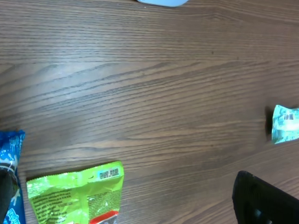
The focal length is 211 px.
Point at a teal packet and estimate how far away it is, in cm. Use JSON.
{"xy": [294, 122], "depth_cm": 45.1}
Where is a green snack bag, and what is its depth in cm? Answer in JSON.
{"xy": [76, 195], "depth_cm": 30.4}
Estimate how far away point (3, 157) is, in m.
0.248
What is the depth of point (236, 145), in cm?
43.7
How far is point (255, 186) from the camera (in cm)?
7.8
